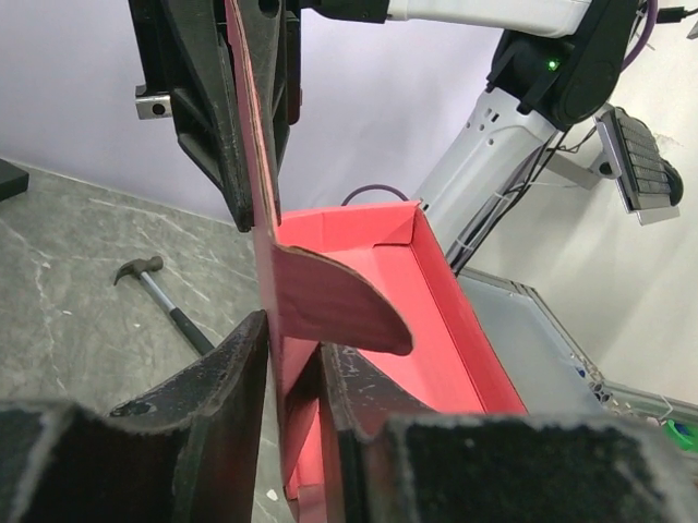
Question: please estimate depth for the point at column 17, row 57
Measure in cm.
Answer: Around 57.8 cm.

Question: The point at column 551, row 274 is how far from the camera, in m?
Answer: Its depth is about 1.286 m.

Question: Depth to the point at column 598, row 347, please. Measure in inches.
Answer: It's roughly 60.5 in from the lens.

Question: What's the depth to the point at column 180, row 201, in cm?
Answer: Looks like 73.8 cm.

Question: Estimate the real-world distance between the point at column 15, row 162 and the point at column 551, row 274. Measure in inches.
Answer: I get 47.7 in.

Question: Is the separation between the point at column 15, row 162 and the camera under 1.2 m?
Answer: yes

